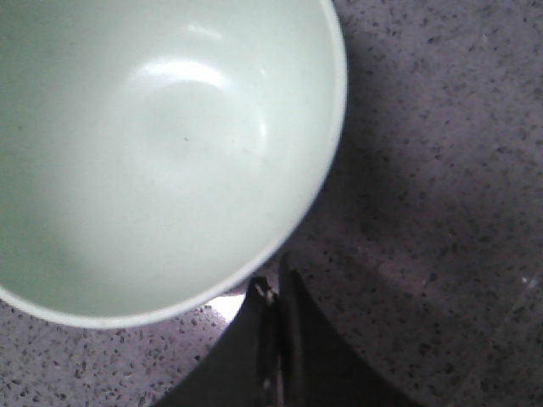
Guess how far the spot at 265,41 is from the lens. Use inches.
5.9 inches.
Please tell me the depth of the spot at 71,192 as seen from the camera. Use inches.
6.4 inches.
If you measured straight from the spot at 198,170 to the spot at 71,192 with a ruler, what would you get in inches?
1.9 inches.
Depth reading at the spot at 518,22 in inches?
6.5 inches.
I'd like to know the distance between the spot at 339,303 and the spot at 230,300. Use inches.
1.7 inches.
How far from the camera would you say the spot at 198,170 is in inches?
6.8 inches.
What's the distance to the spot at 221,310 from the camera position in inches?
6.4 inches.
